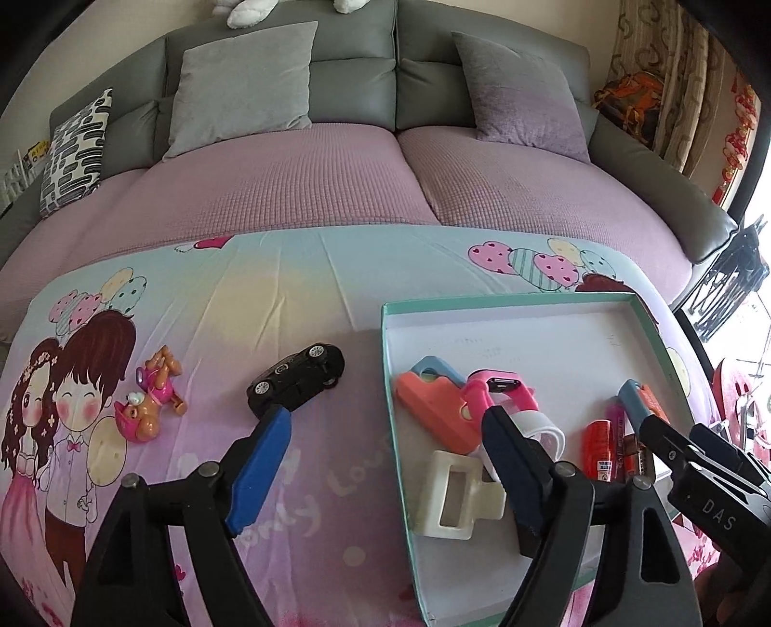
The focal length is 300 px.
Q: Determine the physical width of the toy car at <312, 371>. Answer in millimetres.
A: About 34 millimetres.
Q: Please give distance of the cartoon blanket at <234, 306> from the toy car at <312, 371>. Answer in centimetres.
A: Estimated: 11 centimetres.
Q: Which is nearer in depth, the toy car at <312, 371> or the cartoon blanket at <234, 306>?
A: The nearer one is the toy car.
